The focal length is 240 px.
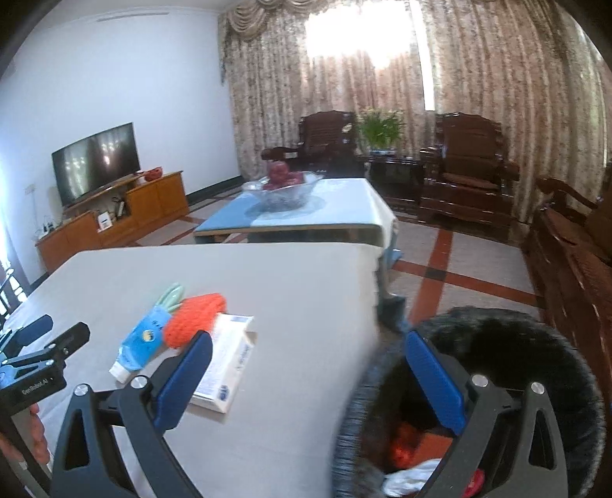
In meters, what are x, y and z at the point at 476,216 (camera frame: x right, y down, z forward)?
(1.310, -0.271, 1.492)

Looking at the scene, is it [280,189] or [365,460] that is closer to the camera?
[365,460]

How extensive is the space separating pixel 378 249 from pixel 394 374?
1.168 feet

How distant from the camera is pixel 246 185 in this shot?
78.2cm

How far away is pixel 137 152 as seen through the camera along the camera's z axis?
2.230 m

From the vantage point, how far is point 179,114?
108.33 inches

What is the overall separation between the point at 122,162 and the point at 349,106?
2771mm

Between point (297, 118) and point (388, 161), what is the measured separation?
163.8 cm

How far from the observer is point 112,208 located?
2219mm

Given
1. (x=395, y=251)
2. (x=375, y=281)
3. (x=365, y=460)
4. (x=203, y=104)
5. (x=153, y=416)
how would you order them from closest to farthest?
(x=153, y=416) < (x=365, y=460) < (x=375, y=281) < (x=395, y=251) < (x=203, y=104)

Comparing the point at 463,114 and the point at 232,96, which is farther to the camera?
the point at 232,96

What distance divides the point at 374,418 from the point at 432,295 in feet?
3.405

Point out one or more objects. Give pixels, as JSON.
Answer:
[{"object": "trash bin", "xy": [542, 348]}]

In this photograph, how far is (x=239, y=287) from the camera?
1.341 ft

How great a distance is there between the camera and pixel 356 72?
216.9cm

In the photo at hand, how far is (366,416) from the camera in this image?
0.526ft

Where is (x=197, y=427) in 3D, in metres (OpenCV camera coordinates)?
(-0.116, 0.185, 0.180)

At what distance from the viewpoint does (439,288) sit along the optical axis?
1072 millimetres
